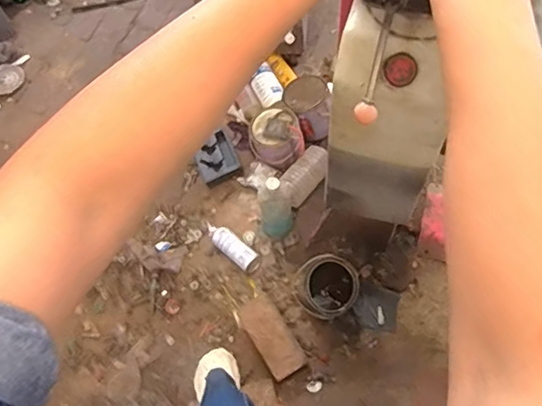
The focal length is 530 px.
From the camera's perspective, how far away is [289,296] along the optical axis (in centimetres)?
156.2

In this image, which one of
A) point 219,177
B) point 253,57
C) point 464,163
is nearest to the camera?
point 464,163

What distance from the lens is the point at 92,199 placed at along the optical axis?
297 millimetres

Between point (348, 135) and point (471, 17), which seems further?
point (348, 135)

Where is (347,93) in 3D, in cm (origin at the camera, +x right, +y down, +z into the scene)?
(10.2, -14.6, 69.3)

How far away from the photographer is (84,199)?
0.293 meters

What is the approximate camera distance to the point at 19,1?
212.2 centimetres

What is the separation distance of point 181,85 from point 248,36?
5.2cm

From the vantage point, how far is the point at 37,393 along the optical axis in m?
0.270

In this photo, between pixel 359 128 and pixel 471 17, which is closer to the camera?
pixel 471 17

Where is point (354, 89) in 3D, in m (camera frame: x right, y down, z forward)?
(0.110, -0.150, 0.688)

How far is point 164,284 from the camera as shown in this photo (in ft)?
5.298

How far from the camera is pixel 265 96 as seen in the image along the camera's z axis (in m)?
1.810

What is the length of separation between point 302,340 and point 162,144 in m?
1.259

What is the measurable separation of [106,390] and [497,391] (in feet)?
4.861

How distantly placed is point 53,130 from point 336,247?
134.3 cm

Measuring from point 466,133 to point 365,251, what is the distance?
1.356m

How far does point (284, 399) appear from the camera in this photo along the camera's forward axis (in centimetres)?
144.3

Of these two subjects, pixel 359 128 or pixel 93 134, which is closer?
pixel 93 134

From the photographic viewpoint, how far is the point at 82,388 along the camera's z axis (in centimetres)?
153.1

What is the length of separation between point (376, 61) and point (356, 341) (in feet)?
3.512

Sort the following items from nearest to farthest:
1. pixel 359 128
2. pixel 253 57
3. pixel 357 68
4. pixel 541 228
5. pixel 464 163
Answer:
pixel 541 228 < pixel 464 163 < pixel 253 57 < pixel 357 68 < pixel 359 128

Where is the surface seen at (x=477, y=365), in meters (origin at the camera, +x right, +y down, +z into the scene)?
(0.093, 0.073, 0.232)
